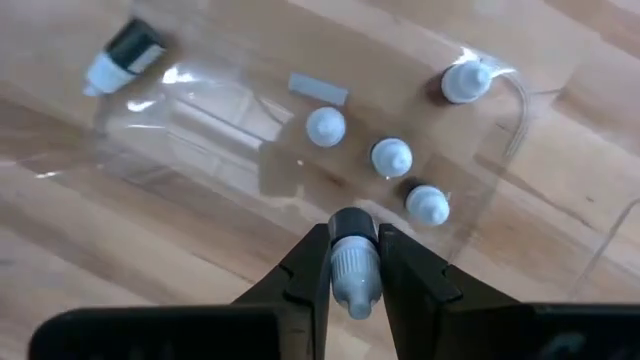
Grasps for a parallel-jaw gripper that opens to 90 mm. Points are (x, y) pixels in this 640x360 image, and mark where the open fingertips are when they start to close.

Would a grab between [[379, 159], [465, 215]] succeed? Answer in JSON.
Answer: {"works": false, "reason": "blocked"}

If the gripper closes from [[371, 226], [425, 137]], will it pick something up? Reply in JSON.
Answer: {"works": false, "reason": "blocked"}

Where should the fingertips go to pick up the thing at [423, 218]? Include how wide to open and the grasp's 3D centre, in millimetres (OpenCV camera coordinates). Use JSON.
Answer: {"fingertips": [[391, 221], [443, 169]], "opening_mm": 39, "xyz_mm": [49, 8, 173]}

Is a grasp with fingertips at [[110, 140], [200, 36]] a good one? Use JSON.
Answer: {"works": false, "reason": "slips"}

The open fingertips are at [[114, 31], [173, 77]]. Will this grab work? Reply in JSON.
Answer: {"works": true}

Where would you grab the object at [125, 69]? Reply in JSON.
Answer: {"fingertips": [[106, 34], [158, 95]]}

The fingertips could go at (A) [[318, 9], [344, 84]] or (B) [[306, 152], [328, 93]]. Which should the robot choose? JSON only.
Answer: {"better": "B", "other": "misses"}

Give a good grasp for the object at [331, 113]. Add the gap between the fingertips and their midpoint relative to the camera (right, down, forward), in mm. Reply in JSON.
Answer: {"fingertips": [[314, 91], [340, 161]], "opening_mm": 39, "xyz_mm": [2, -28, 171]}

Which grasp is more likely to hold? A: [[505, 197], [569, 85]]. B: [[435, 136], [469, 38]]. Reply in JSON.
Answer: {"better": "B", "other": "misses"}

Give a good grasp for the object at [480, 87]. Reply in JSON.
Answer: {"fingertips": [[440, 47], [459, 125]]}

